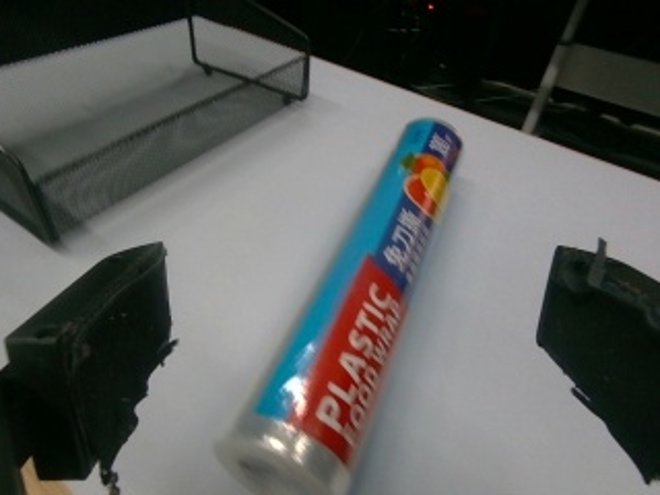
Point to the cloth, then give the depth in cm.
Cloth not visible
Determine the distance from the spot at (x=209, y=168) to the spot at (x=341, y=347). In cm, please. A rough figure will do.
26
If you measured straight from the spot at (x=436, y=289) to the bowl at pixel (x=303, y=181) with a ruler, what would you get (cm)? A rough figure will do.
Not visible
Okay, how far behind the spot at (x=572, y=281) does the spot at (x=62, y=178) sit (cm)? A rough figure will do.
20
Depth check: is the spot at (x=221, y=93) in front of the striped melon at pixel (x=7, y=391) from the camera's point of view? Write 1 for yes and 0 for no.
Striped melon not visible
